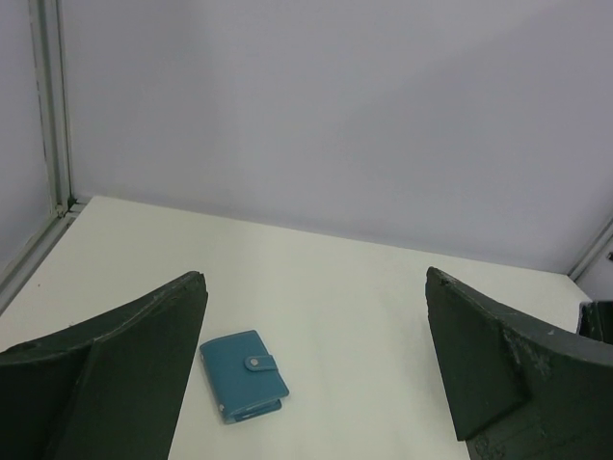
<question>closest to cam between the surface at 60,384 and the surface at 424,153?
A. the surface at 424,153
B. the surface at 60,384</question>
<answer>B</answer>
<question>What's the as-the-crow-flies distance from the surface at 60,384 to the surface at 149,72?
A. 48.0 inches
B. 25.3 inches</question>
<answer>B</answer>
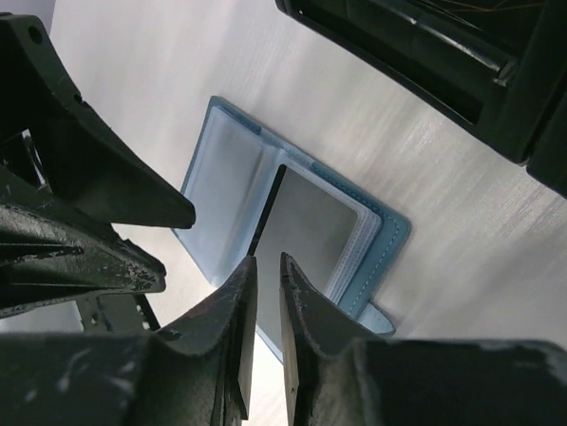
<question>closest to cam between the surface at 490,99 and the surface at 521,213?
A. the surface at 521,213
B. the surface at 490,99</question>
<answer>B</answer>
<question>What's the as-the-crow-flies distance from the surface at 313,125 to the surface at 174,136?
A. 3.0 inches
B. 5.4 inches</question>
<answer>B</answer>
